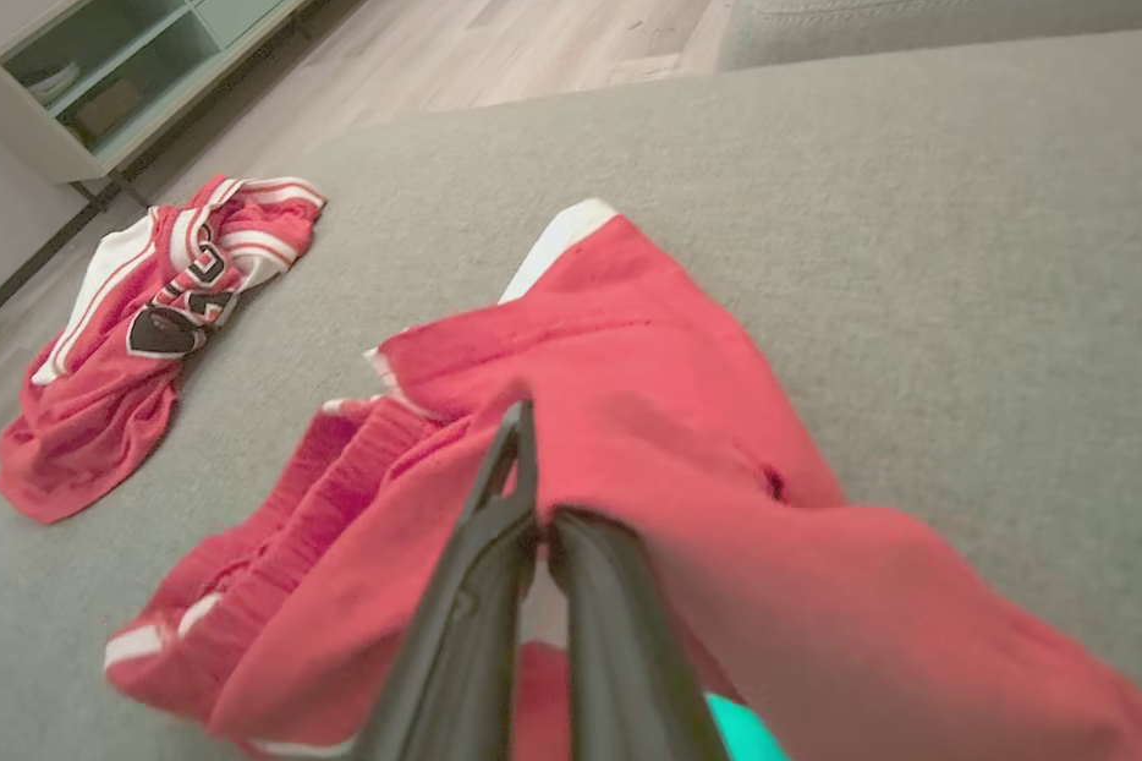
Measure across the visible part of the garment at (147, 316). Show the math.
True size ~ 24.7 cm
Endpoints: (7, 498), (253, 181)
Size in the image = sqrt((253 - 7)**2 + (498 - 181)**2) = 401 px
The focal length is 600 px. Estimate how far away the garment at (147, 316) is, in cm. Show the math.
Distance from the camera = focal length * true size / size in the image = 600 * 24.7 / 401 = 37.0 cm
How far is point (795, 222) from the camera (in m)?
0.231
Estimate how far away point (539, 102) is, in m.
0.419
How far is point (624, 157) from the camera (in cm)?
31.1
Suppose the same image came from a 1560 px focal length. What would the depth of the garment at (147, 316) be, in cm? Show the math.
Distance from the camera = focal length * true size / size in the image = 1560 * 24.7 / 401 = 96.1 cm
